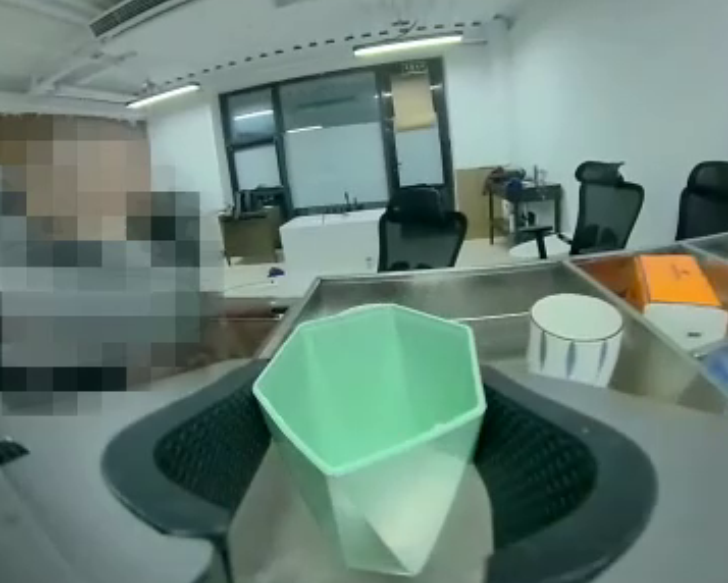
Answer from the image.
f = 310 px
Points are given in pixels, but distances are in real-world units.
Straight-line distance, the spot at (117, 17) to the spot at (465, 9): 3.37 m.
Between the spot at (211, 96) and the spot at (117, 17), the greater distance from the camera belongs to the spot at (211, 96).
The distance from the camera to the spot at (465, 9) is 2.33 m.
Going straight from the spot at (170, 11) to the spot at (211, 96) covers 2.49 m.
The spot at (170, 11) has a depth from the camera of 1.42 m.
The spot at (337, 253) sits 3.68 m from the camera.
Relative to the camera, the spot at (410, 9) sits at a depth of 2.32 m.
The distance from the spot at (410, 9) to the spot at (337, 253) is 2.91 m.
